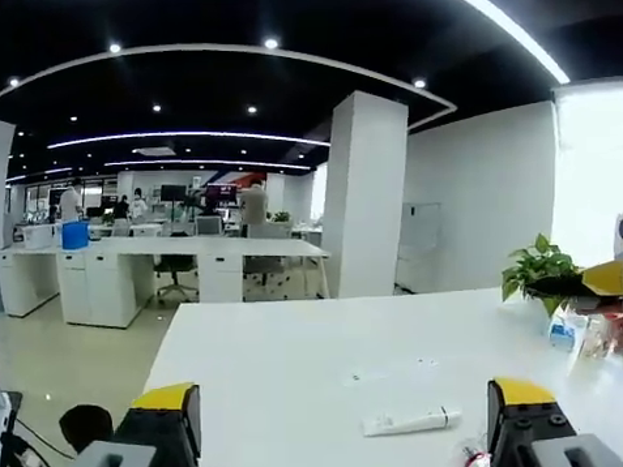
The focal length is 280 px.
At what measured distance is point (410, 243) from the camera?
11.540 ft

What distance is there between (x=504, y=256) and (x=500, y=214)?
1.413ft

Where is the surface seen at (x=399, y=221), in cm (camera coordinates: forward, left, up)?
(292.1, -95.4, 14.5)

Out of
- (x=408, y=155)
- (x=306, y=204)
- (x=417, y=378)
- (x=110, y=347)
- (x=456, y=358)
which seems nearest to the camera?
(x=417, y=378)

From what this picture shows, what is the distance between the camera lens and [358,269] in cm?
286.0

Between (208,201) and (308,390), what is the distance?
4634mm

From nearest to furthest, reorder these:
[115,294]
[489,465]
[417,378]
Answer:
[489,465]
[417,378]
[115,294]

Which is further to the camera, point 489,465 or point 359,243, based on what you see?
point 359,243

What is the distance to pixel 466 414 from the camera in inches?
15.62

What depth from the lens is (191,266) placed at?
9.684 ft

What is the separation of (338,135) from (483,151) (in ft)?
5.414

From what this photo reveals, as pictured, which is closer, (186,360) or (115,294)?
(186,360)

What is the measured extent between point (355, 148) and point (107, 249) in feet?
8.505

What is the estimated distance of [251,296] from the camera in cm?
323.2

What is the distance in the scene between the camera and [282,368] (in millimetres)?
601

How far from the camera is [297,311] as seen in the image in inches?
39.47

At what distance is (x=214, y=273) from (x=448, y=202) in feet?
8.829

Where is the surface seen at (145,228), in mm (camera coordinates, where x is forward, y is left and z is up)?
(3930, 2719, 136)

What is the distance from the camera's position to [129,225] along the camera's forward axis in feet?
13.781

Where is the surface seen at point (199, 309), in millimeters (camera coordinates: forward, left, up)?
(938, 423, -272)

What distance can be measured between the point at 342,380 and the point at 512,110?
303.5 centimetres

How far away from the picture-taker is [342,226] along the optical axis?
2.786 m
